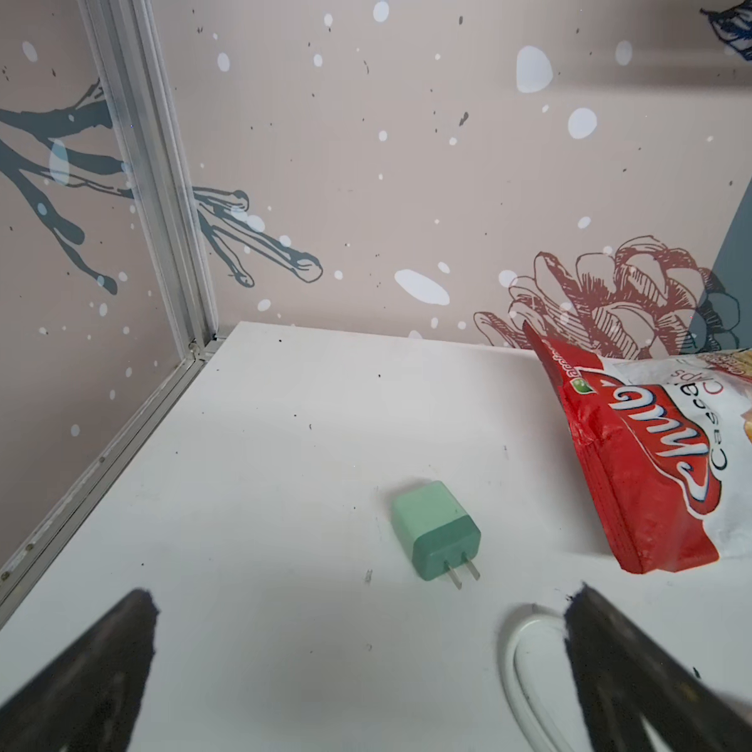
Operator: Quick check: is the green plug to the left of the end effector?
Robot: no
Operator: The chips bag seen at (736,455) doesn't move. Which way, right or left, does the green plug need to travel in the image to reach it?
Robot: right
